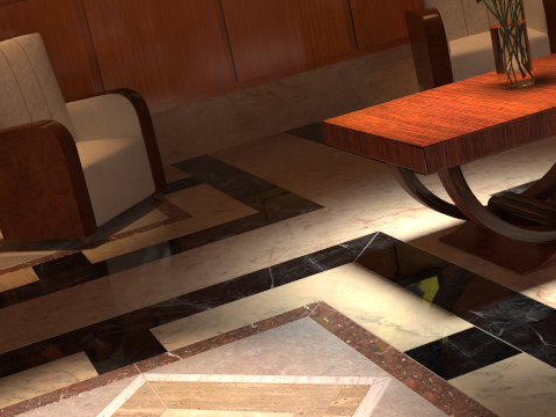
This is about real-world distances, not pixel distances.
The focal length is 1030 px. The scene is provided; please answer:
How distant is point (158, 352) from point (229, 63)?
299 cm

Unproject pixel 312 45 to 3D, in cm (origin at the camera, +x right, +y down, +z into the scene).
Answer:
(20, -98, 619)

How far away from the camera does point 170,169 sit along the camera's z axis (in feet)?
19.3

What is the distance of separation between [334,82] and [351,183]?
1.63m

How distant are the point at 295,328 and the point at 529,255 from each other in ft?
2.69

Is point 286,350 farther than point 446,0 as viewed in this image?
No

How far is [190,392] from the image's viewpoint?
9.93 feet

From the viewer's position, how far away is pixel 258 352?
320 centimetres

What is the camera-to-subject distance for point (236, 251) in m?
4.20

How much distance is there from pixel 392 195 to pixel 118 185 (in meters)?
1.32

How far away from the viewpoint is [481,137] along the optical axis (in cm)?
312

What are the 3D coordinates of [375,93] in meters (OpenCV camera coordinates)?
(0.61, -0.72, 6.44)

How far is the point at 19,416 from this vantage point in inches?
122

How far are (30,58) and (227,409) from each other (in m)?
2.79

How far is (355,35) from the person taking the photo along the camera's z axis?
20.7 feet

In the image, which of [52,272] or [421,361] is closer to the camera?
[421,361]

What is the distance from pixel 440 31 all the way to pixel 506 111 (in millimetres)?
2331

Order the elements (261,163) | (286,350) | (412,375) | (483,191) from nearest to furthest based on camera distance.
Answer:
(412,375)
(286,350)
(483,191)
(261,163)

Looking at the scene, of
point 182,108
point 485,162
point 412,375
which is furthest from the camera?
point 182,108

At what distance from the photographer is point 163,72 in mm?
5868

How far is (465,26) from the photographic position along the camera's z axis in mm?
5892

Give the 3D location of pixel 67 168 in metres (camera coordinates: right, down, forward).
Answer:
(-0.95, -0.18, 4.60)

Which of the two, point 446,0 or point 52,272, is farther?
point 446,0
